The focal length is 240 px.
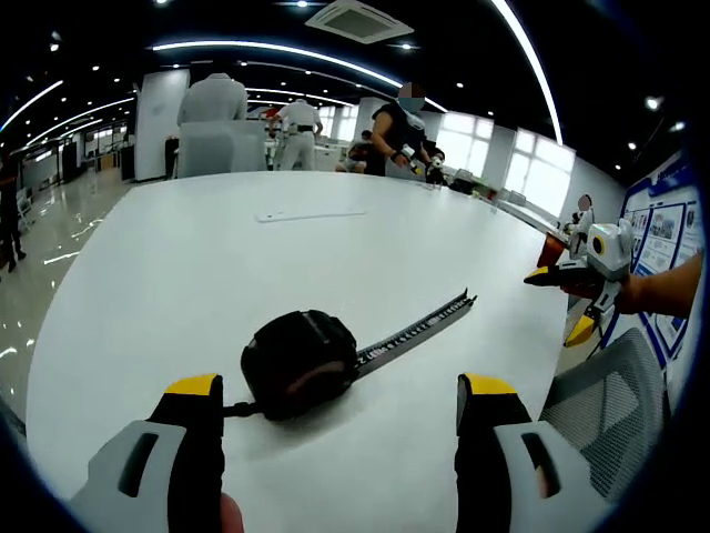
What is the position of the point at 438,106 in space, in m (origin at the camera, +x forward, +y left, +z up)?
(4.614, -2.256, 4.199)

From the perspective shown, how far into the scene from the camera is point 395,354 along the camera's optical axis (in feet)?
0.780

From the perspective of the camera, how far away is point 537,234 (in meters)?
1.158

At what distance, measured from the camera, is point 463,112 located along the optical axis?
4619 mm

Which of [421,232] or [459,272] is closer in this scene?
[459,272]

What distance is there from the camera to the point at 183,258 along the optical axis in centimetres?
31.4

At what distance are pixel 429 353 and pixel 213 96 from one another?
5.293ft

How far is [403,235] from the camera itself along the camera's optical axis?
0.554m

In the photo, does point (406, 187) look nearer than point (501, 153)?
Yes

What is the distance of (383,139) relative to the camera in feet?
4.465

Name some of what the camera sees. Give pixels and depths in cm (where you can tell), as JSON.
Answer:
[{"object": "grey mesh chair", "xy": [621, 389]}, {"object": "case", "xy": [298, 362], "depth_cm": 13.1}]

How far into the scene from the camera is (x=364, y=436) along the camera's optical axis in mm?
159

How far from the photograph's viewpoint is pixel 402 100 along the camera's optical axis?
4.170 feet

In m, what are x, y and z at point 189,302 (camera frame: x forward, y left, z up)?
(0.241, 0.201, -0.040)

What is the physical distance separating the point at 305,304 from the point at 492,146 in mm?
6171

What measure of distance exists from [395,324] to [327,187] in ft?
2.299

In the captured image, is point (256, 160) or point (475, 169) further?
point (475, 169)

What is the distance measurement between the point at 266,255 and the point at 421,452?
34.4 cm
